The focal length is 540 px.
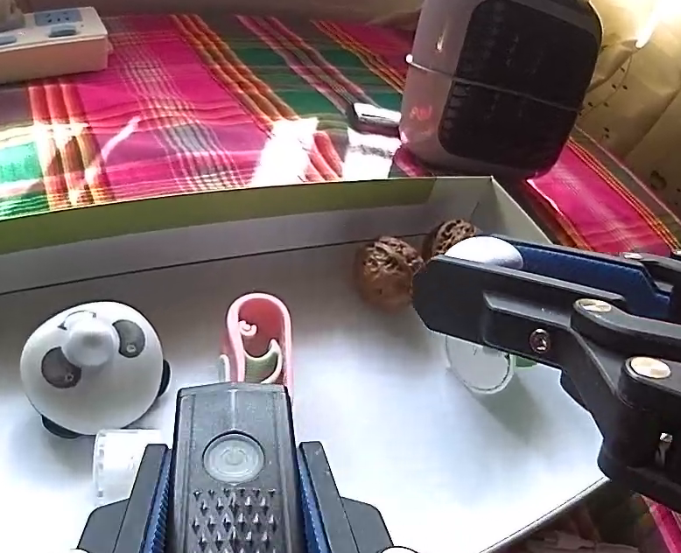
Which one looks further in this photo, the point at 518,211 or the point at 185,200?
the point at 518,211

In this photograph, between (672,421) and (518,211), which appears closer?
(672,421)

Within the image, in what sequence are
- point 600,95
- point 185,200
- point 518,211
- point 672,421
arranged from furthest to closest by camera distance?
point 600,95 > point 518,211 > point 185,200 > point 672,421

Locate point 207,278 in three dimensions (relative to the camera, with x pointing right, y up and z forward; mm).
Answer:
(-51, -1, 204)

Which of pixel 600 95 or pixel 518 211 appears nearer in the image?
pixel 518 211

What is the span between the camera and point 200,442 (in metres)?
0.11

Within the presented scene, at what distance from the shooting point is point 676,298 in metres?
0.13

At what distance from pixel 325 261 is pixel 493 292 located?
11.8cm

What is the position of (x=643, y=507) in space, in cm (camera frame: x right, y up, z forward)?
(13.6, -9.3, 19.2)

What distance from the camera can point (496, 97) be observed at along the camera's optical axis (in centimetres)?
28.7

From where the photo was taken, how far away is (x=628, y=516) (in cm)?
18.6

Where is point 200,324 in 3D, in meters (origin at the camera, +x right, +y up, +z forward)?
(-0.050, -0.017, 0.188)

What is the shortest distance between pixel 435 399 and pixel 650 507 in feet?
0.38

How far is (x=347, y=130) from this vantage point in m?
0.33

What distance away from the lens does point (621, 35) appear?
22.21 inches

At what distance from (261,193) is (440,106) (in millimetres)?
139

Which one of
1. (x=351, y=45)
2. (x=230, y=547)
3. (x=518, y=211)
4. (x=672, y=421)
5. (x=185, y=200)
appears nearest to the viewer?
(x=672, y=421)

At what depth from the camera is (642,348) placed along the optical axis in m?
0.09

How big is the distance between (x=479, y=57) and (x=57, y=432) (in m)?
0.27

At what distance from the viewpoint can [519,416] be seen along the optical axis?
0.20 m

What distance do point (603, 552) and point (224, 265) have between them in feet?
0.60

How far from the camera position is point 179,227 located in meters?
0.19

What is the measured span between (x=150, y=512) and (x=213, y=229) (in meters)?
0.13
